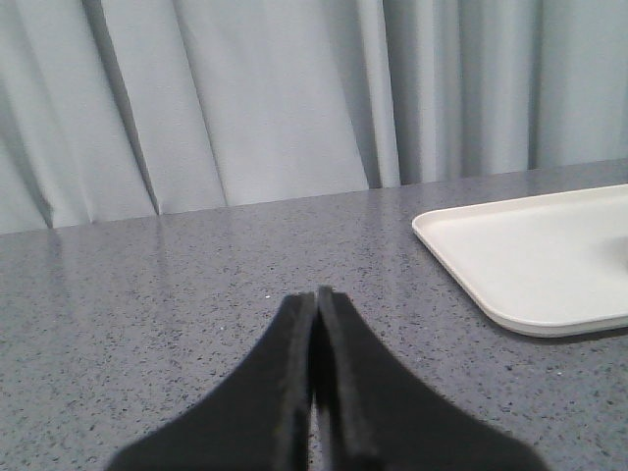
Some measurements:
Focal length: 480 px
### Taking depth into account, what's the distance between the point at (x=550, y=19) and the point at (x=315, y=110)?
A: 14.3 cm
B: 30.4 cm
B

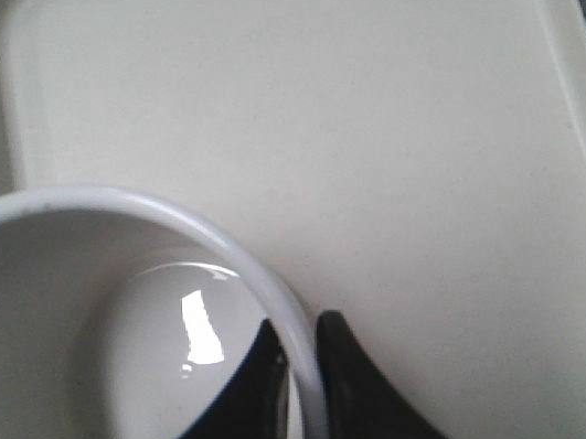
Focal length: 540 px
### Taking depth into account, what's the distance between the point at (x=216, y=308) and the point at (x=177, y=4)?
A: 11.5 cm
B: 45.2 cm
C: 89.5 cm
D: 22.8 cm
A

